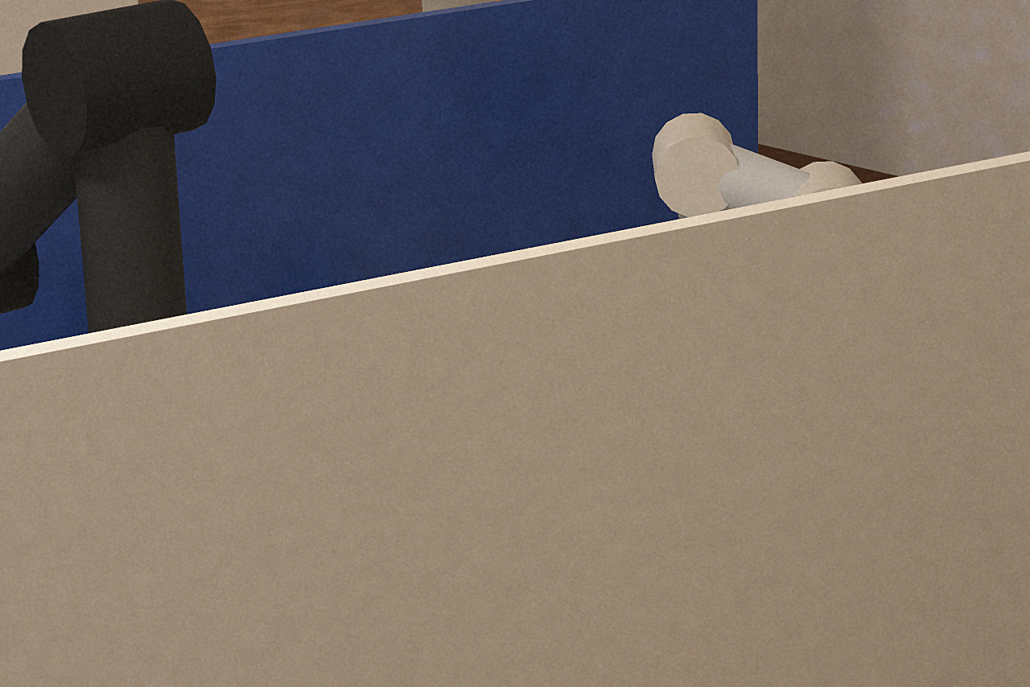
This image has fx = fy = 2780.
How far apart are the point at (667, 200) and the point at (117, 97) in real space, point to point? 3 feet.
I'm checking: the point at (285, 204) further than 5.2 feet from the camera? Yes.
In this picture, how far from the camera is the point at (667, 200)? 9 feet.
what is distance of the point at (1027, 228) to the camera 7 feet.
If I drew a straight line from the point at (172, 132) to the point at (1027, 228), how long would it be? 2 feet.
